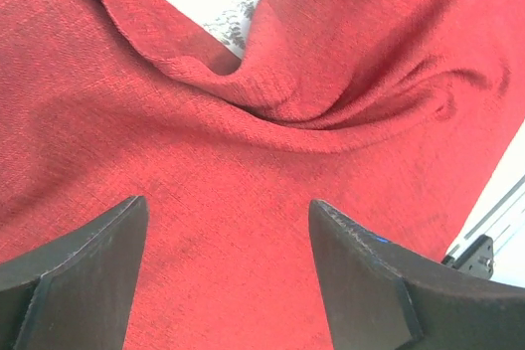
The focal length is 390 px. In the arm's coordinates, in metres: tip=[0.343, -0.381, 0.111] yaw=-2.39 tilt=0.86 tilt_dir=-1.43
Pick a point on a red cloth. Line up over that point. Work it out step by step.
Red cloth: at (382, 90)
Going straight down, the gripper lands at: (142, 164)
Offset right in the picture: about 0.173 m
Offset up in the picture: about 0.041 m
Picture right, in the arm's axes = (cos(yaw), sin(yaw)) = (cos(-2.39), sin(-2.39)) = (-0.731, -0.683)
Picture up, in the arm's axes = (-sin(yaw), cos(yaw)) = (0.683, -0.731)
Move = offset right * picture right + offset up * picture up = 0.173 * (-0.731, -0.683) + 0.041 * (0.683, -0.731) = (-0.098, -0.148) m
Target = tip + move = (0.343, -0.381) + (-0.098, -0.148) = (0.245, -0.529) m
Length of the move = sqrt((-0.098)^2 + (-0.148)^2) = 0.178 m
Lined up already (within 0.02 m)? 0.178 >= 0.02, so no
